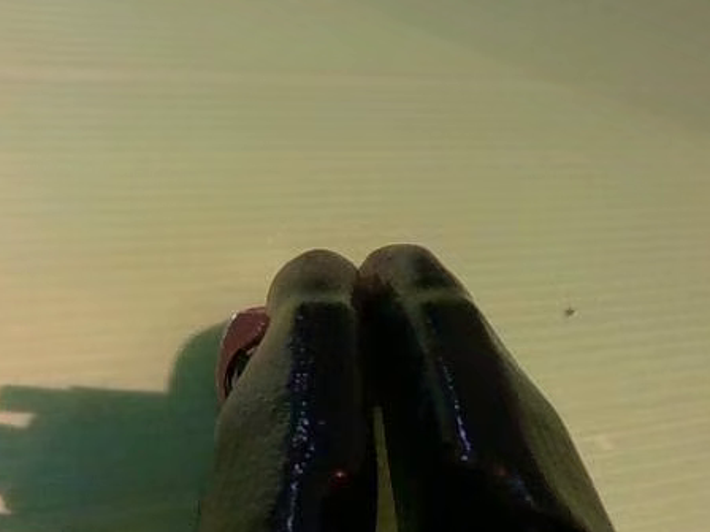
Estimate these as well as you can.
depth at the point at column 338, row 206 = 0.13 metres
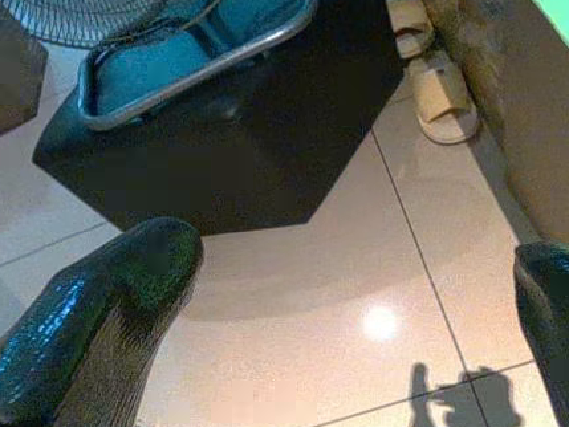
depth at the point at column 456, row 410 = 0.75 metres
